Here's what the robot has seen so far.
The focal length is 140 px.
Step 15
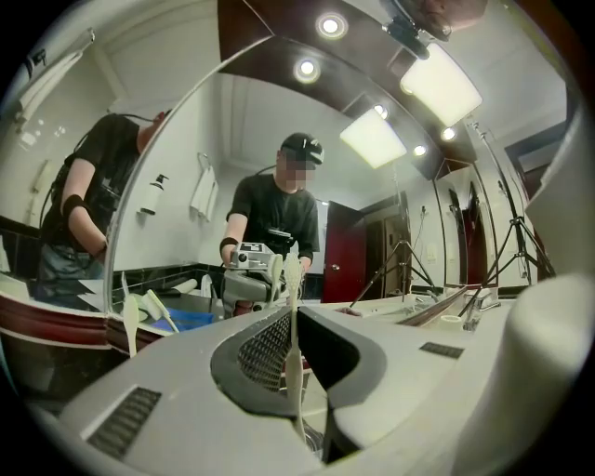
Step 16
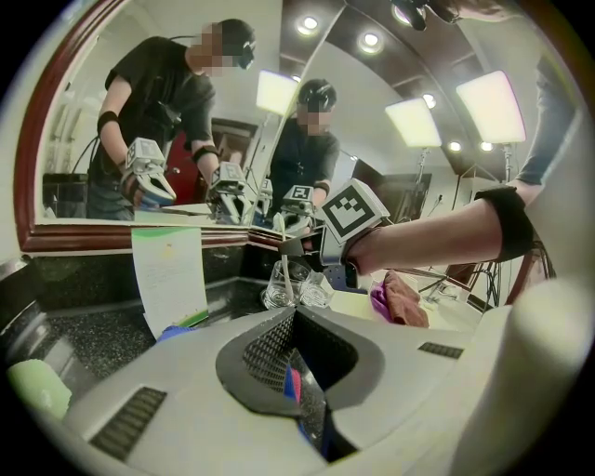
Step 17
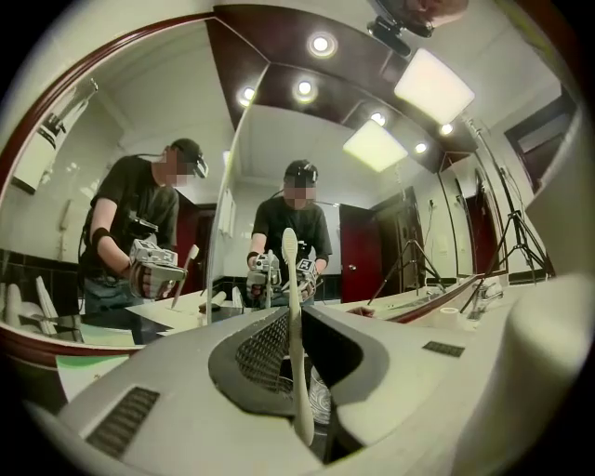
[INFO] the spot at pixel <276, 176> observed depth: 1742 millimeters
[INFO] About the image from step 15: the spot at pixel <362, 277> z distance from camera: 1858 millimeters
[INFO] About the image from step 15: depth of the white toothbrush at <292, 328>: 96 millimeters
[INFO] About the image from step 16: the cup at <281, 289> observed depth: 244 millimeters
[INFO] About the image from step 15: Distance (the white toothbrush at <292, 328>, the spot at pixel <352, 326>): 51 millimeters
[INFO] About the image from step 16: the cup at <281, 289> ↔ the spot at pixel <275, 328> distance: 173 millimeters
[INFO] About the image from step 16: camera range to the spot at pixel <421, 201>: 1337 millimeters
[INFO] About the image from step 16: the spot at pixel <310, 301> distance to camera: 309 millimeters
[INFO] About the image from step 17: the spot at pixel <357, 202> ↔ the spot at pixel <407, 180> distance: 867 millimeters
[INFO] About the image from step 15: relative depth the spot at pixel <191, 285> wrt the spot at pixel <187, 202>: 144 millimeters
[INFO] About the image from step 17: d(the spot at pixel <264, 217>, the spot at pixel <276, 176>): 1059 millimeters
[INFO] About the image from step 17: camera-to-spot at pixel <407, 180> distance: 1410 millimeters
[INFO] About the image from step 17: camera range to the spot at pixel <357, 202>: 2182 millimeters
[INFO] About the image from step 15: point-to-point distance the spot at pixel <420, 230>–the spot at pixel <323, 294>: 1304 millimeters
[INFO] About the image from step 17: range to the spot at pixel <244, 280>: 1530 millimeters
